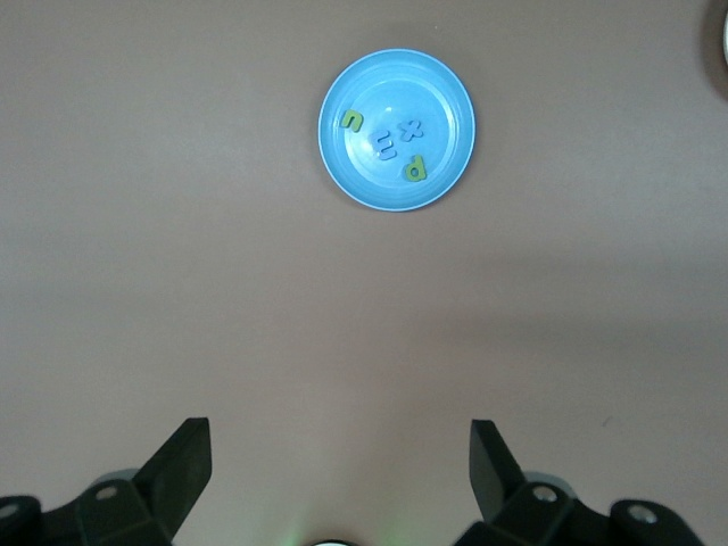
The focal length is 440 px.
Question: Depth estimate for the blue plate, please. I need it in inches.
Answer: approximately 22.9 inches

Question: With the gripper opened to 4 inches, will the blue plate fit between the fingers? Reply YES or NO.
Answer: NO

